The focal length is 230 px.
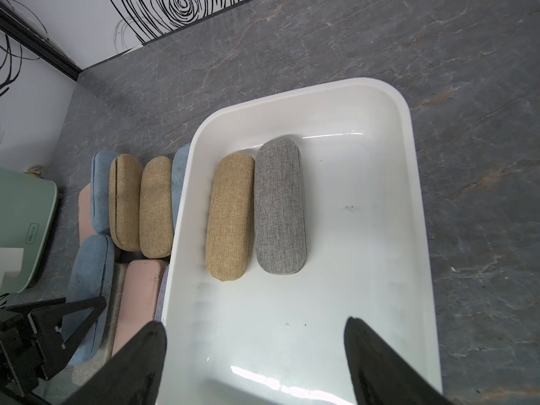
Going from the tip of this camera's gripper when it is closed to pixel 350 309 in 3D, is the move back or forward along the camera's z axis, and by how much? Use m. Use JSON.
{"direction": "forward", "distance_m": 0.153}

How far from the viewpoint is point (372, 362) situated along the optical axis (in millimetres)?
79

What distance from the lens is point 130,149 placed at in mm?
452

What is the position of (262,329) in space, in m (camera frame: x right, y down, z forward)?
(-0.010, 0.142, 0.272)

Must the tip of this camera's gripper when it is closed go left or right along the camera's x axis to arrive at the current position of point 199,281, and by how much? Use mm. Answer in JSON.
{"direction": "left", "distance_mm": 84}

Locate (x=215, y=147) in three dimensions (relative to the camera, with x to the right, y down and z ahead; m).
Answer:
(-0.079, -0.073, 0.316)

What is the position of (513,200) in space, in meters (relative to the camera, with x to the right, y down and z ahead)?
(0.231, -0.002, 0.233)

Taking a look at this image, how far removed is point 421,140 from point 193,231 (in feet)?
0.946

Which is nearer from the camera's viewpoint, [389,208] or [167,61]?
[389,208]

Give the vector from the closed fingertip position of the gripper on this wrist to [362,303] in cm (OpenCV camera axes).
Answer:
(10.2, 4.9, 15.1)

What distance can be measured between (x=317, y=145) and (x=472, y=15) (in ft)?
0.752

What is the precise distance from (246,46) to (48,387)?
66.1 centimetres

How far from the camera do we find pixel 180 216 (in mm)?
270

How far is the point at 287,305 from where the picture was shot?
0.270 meters

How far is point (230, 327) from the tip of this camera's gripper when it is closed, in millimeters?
219

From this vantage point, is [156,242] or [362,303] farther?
[156,242]

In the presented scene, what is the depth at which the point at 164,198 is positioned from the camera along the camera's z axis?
0.346 meters

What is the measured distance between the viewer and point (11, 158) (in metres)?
0.526

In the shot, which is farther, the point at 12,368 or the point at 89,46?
the point at 89,46

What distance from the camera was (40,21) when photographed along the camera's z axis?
0.548 metres

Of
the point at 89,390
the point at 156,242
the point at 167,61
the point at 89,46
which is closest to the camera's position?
the point at 89,390

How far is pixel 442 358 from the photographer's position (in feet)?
0.720

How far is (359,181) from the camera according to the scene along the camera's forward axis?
0.914 ft

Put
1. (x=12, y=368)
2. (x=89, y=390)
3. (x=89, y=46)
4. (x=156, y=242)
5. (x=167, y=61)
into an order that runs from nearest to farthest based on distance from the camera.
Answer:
(x=89, y=390), (x=12, y=368), (x=156, y=242), (x=167, y=61), (x=89, y=46)

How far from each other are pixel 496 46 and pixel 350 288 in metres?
0.302

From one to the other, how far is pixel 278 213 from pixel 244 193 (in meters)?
0.055

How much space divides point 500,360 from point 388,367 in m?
0.225
